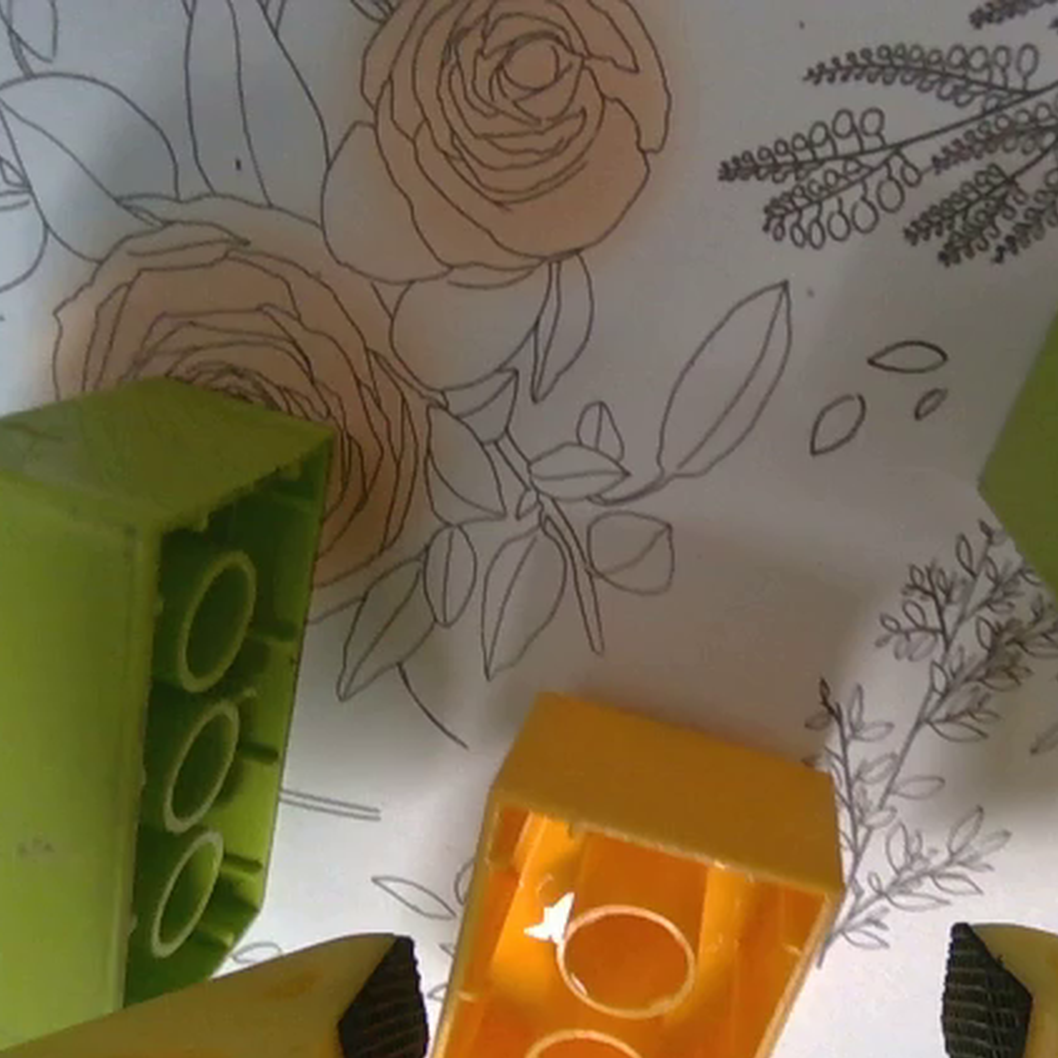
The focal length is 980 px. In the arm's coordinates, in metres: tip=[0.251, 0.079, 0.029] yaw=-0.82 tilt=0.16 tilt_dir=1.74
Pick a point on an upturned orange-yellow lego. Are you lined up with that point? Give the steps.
Upturned orange-yellow lego: at (628, 994)
Spot straight below the gripper: (689, 943)
Error right in the image ≈ -0.006 m
Error up in the image ≈ -0.007 m
Image right, in the arm's axes = (cos(yaw), sin(yaw)) = (cos(-0.82), sin(-0.82)) = (0.682, -0.731)
Image up, in the arm's axes = (-sin(yaw), cos(yaw)) = (0.731, 0.682)
Move = error right * image right + error up * image up = -0.006 * (0.682, -0.731) + (-0.007) * (0.731, 0.682) = (-0.009, 0.000) m
Target = tip + move = (0.251, 0.079) + (-0.009, 0.000) = (0.242, 0.079) m
Distance to move = sqrt((-0.009)^2 + 0.000^2) = 0.009 m
Lined up (within 0.02 m)? 0.009 < 0.02, so yes
